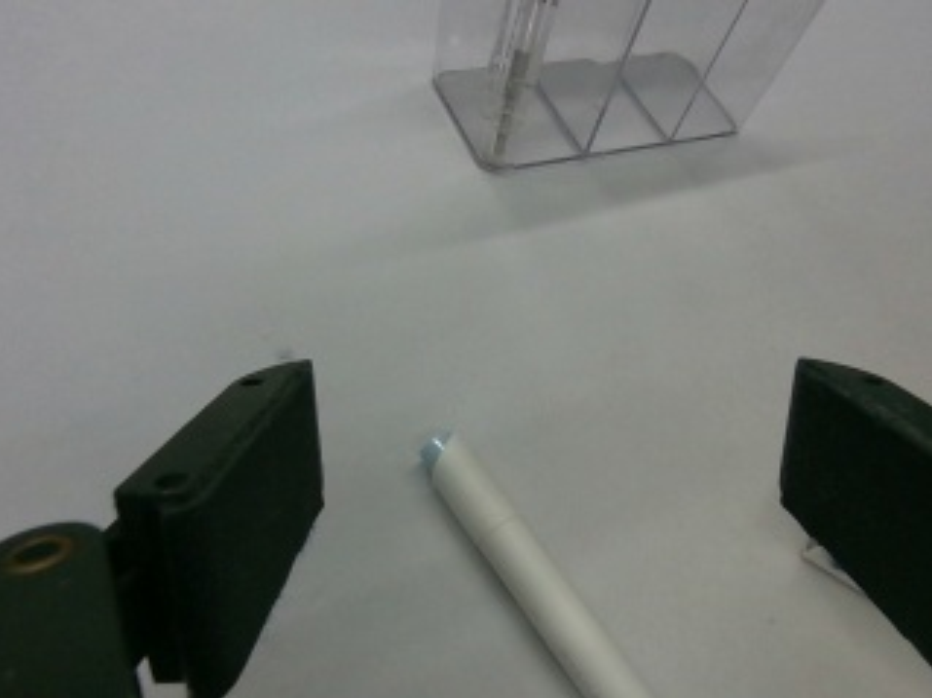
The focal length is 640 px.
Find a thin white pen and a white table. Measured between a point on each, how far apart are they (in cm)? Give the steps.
Thin white pen: pixel (527, 570), depth ≈ 15.0 cm
White table: pixel (103, 191), depth ≈ 19.4 cm
Difference across the image ≈ 16.4 cm
Depth difference = 19.4 - 15.0 = 4.4 cm
Distance = √(difference across the image² + depth difference²) = √(16.4² + 4.4²) = 17.0 cm
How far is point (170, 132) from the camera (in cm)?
21.2
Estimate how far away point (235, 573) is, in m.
0.070
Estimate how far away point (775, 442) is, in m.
0.196
